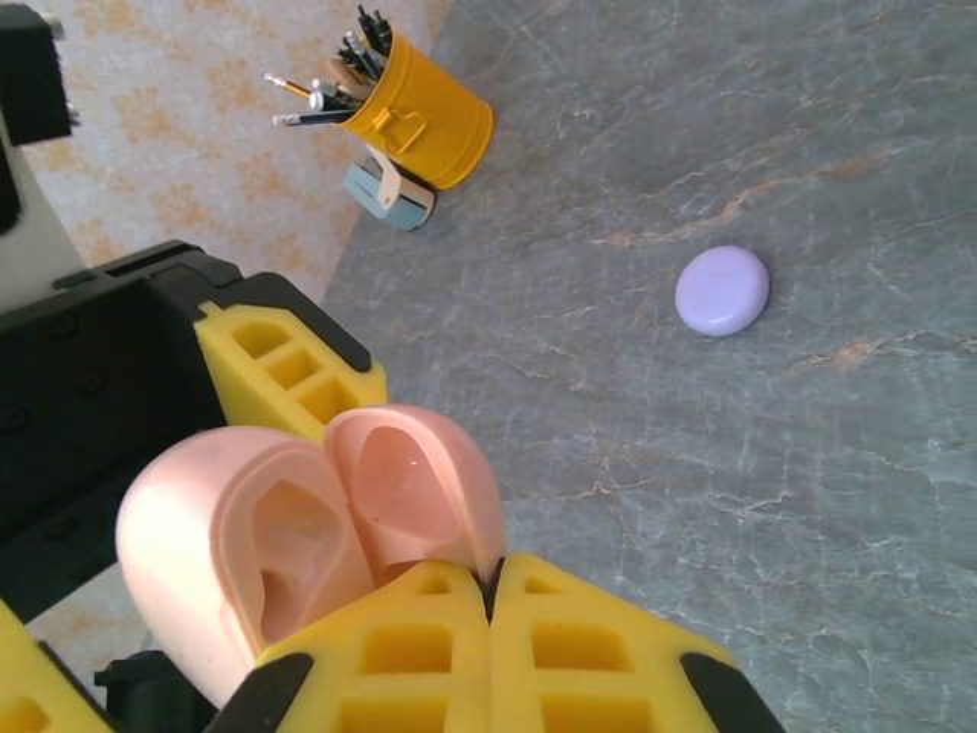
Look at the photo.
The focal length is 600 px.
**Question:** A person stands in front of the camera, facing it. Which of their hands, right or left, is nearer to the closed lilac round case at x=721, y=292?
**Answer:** left

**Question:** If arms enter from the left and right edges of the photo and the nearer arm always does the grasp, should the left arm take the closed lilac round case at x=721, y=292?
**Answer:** no

